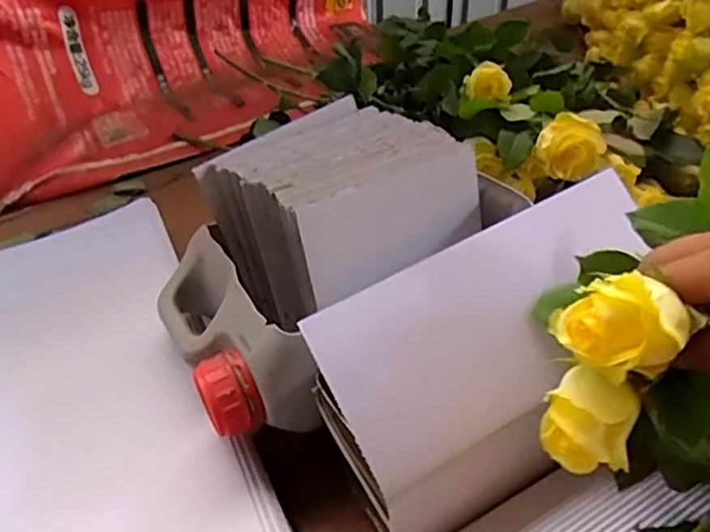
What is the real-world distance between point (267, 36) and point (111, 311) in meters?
0.675

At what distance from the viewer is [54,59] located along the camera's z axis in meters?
0.920

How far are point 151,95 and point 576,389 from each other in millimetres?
874

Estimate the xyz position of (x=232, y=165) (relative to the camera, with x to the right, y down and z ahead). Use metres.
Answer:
(-0.100, -0.082, 0.516)

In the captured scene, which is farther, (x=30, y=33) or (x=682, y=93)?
(x=30, y=33)

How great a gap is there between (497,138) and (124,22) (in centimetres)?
65.1

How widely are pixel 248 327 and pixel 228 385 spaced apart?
0.041 m

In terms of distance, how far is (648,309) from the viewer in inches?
8.96

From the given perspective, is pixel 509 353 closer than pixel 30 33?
Yes

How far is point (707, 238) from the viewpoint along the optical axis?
26.2cm

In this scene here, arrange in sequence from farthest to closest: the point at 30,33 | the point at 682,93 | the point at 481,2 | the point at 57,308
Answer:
1. the point at 481,2
2. the point at 30,33
3. the point at 682,93
4. the point at 57,308

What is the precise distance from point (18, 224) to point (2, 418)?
316mm

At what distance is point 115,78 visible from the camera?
95.2 centimetres

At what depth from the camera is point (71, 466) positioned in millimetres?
484

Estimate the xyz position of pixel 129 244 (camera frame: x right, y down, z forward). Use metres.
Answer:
(-0.223, -0.021, 0.624)

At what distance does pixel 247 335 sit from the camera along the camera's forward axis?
16.95 inches

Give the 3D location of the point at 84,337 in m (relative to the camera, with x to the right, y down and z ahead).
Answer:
(-0.238, 0.063, 0.558)

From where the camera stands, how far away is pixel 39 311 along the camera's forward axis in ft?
1.878

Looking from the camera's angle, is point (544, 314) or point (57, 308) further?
point (57, 308)

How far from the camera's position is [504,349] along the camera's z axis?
32.0 centimetres

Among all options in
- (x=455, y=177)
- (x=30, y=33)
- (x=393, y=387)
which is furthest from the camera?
(x=30, y=33)

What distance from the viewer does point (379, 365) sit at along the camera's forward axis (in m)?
0.298

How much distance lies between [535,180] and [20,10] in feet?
2.454
